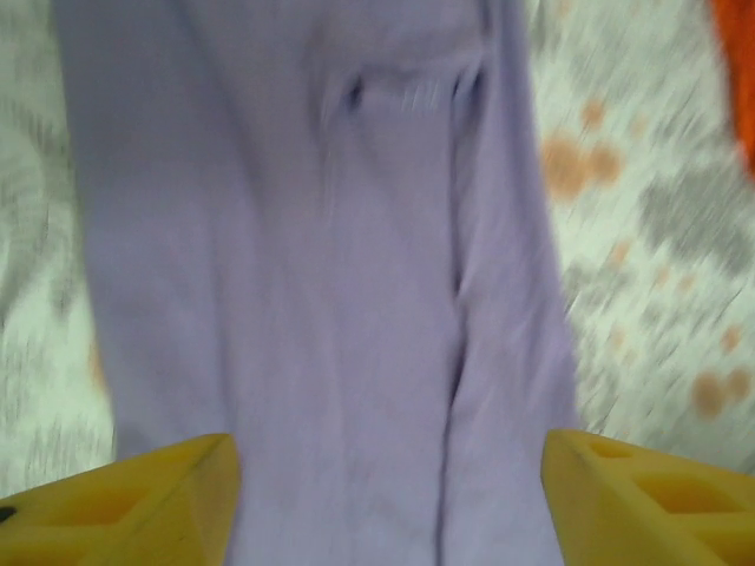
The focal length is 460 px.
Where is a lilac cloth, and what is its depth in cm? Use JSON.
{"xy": [321, 262], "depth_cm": 25.4}
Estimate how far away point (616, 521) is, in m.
0.066
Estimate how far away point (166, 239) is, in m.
0.227
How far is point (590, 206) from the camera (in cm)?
33.3
